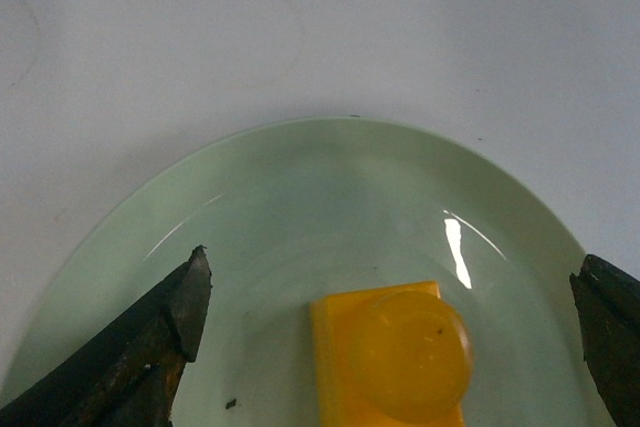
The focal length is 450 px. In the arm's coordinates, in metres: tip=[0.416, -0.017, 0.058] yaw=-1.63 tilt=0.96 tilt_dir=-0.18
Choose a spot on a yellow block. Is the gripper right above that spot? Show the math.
Yellow block: at (396, 356)
Spot straight below the gripper: (387, 279)
Offset right in the image ~ 0.000 m
Offset up in the image ~ -0.016 m
Image right, in the arm's axes = (cos(yaw), sin(yaw)) = (cos(-1.63), sin(-1.63)) = (-0.059, -0.998)
Image up, in the arm's axes = (-sin(yaw), cos(yaw)) = (0.998, -0.059)
Move = offset right * image right + offset up * image up = 0.000 * (-0.059, -0.998) + (-0.016) * (0.998, -0.059) = (-0.016, 0.001) m
New position = tip + move = (0.416, -0.017) + (-0.016, 0.001) = (0.400, -0.016) m
Length of the move = sqrt((-0.016)**2 + 0.001**2) = 0.016 m
Lined up (within 0.02 m)? 0.016 < 0.02, so yes
